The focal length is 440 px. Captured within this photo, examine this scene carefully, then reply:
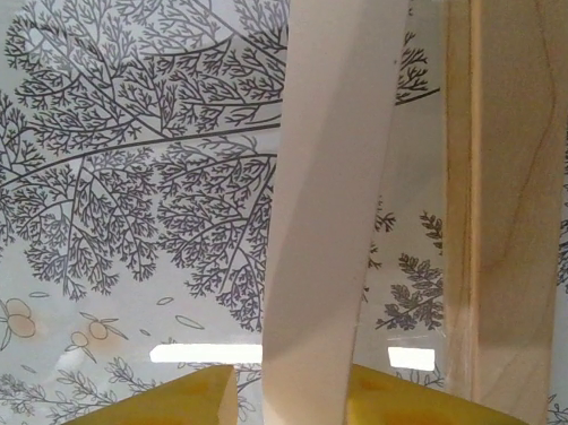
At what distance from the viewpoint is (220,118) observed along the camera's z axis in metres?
0.11

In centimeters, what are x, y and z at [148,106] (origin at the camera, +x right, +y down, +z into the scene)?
(-3.5, -2.7, 11.4)

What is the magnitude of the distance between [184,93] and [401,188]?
0.06 m

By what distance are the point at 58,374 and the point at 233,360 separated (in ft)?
0.22

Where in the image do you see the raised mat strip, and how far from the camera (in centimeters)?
(330, 172), 7.7 centimeters

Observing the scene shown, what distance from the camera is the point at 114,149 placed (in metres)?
0.12

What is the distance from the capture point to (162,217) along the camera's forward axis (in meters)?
0.12

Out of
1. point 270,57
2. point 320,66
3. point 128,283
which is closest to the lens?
point 320,66

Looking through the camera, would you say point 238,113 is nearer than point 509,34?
No

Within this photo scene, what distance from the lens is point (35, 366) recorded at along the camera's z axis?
152mm

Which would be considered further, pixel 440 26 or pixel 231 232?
pixel 231 232

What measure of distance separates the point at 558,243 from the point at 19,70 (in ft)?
0.46

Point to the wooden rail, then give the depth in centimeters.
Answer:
(506, 172), 8.9 centimeters

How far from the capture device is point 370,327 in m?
0.12

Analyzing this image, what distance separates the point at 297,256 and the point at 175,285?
0.06 m

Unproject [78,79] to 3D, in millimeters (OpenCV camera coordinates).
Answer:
(-55, -35, 116)

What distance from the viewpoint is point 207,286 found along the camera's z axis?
12.6 cm

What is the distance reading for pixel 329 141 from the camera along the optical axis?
3.00 inches

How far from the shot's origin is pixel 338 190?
0.08 meters
